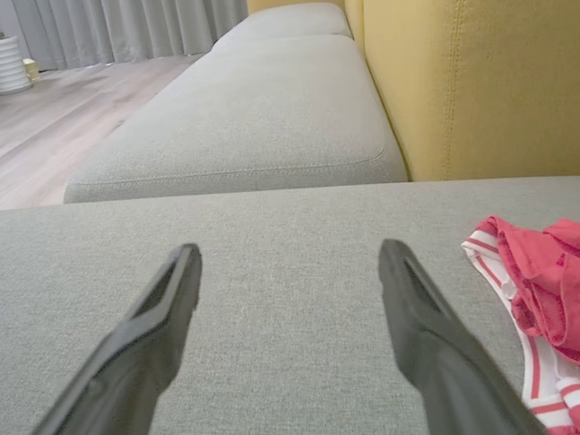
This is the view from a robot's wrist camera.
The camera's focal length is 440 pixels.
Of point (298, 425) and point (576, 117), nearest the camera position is point (298, 425).
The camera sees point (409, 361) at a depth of 85 mm.
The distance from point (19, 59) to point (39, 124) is 1268 mm.
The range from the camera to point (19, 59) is 3196 mm.
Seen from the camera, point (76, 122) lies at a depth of 2289 mm.
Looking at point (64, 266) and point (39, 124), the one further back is point (39, 124).
